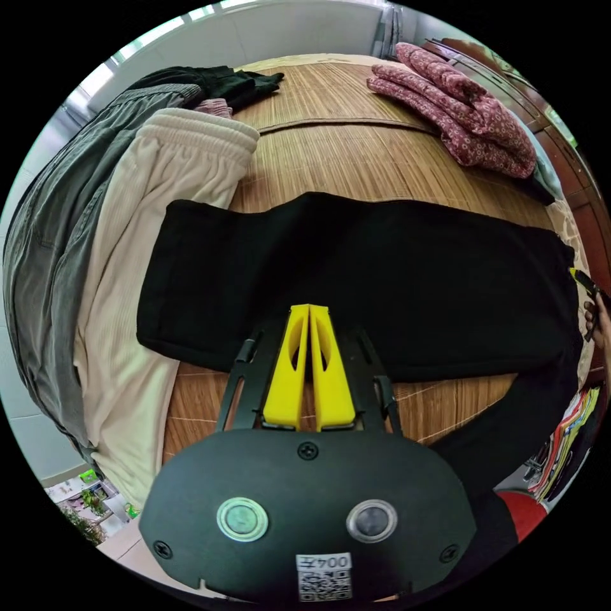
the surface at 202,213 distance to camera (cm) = 17.8
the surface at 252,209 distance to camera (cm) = 20.8
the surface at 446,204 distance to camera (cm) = 19.0
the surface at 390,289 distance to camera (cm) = 18.0
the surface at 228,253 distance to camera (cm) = 19.0
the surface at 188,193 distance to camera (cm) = 17.9
